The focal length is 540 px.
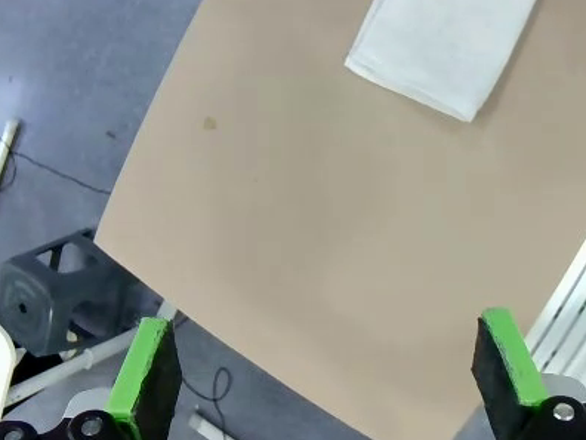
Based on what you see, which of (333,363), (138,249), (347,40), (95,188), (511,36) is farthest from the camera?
(95,188)

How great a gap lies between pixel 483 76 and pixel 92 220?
1.630 metres

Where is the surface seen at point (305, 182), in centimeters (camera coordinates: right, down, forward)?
(1.6, -4.7, 68.5)

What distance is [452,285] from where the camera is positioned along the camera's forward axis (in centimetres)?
63.6

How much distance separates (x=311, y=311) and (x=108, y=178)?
136.6cm

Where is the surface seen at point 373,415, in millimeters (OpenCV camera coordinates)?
(105, 264, 686)

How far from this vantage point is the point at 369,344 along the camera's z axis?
0.679m

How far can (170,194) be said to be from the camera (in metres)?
0.753

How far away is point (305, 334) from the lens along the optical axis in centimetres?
70.7

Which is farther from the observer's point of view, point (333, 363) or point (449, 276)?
point (333, 363)

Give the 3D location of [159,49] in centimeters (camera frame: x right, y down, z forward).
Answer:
(-46.4, -57.3, 173.3)

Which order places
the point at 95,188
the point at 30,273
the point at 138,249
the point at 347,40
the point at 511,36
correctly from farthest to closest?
the point at 95,188 → the point at 30,273 → the point at 138,249 → the point at 347,40 → the point at 511,36

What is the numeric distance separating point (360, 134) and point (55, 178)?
163.5cm

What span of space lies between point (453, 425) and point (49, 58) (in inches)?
76.48

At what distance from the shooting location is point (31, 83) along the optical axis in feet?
6.411

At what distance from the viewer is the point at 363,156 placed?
2.154 feet

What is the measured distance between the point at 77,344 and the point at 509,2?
5.270 ft

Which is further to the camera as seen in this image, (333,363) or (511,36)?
(333,363)

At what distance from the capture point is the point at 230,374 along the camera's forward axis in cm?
176.0

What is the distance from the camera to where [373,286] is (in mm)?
669

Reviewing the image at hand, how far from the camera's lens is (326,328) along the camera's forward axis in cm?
69.6

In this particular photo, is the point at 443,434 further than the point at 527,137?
Yes

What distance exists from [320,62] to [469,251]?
0.986 ft
